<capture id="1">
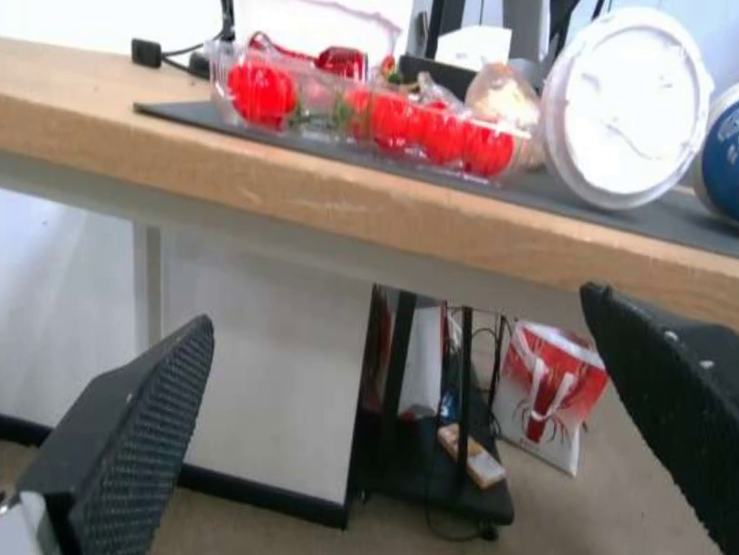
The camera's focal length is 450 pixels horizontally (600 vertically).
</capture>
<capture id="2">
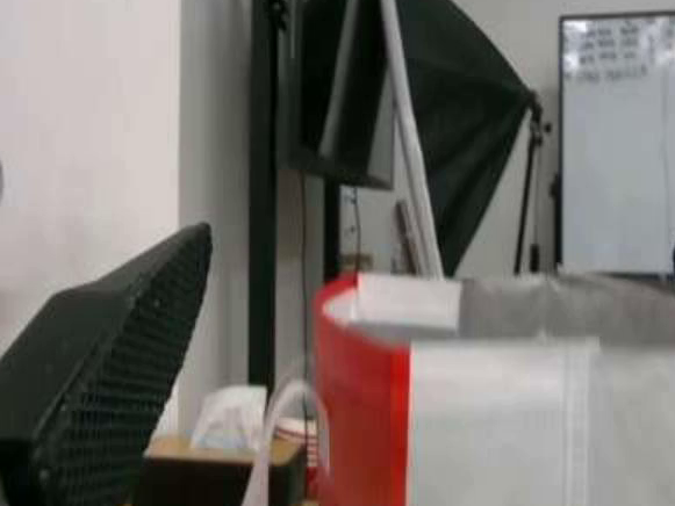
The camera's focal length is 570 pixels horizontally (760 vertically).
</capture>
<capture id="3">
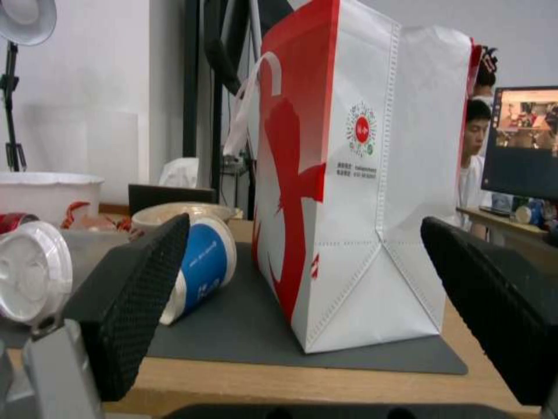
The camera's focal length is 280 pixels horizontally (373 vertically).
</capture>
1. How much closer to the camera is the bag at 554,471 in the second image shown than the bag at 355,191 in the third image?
5.8 cm
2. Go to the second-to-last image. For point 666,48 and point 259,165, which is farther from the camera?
Point 666,48
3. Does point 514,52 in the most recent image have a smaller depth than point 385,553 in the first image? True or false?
False
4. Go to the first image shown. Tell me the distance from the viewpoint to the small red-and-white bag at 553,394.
133.7 cm
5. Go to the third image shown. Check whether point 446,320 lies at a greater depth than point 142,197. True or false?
False
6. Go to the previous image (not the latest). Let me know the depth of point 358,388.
25.7 cm
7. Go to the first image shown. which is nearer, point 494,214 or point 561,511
Point 494,214
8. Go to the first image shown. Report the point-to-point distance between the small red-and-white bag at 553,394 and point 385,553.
64.7 cm
